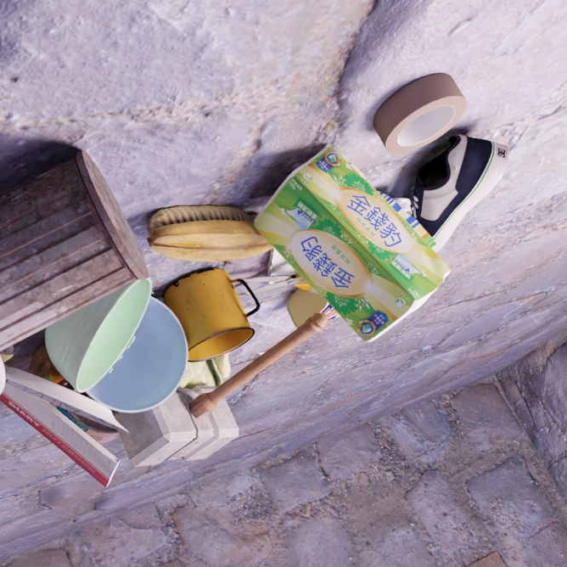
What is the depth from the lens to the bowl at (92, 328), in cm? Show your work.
Edges: (46, 350), (152, 289)
Real span across the view ≈ 13.9 cm
Span in the image = √((152 - 46)² + (350 - 289)²) = 122 px
Focal length ≈ 780 px
Distance from the camera = focal length · real span / span in the image = 780 · 13.9 / 122 = 88.9 cm
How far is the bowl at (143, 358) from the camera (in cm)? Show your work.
Edges: (175, 315), (111, 409)
Real span across the view ≈ 14.5 cm
Span in the image = √((175 - 111)² + (409 - 315)²) = 114 px
Distance from the camera = focal length · real span / span in the image = 780 · 14.5 / 114 = 99.2 cm
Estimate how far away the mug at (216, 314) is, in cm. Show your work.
Edges: (197, 270), (232, 350)
Real span across the view ≈ 11.6 cm
Span in the image = √((232 - 197)² + (350 - 270)²) = 87 px
Distance from the camera = focal length · real span / span in the image = 780 · 11.6 / 87 = 104.0 cm
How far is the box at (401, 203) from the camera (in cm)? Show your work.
Edges: (268, 269), (411, 202)
Real span across the view ≈ 21.8 cm
Span in the image = √((411 - 268)² + (269 - 202)²) = 158 px
Distance from the camera = focal length · real span / span in the image = 780 · 21.8 / 158 = 107.6 cm
